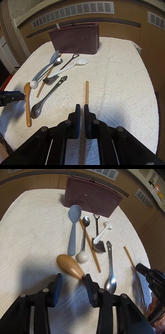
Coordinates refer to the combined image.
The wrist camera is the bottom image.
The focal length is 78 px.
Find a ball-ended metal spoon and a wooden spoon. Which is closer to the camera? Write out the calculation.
Ball-ended metal spoon: pixel (84, 240), depth ≈ 17.1 cm
Wooden spoon: pixel (69, 266), depth ≈ 13.0 cm
Comparison: 13.0 < 17.1
Closer: wooden spoon
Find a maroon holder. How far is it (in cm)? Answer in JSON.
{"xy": [91, 197], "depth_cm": 18.1}
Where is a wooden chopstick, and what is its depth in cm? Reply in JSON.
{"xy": [130, 256], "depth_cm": 18.7}
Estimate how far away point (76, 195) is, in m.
0.181
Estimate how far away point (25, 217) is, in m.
0.166
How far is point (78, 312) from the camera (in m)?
0.106
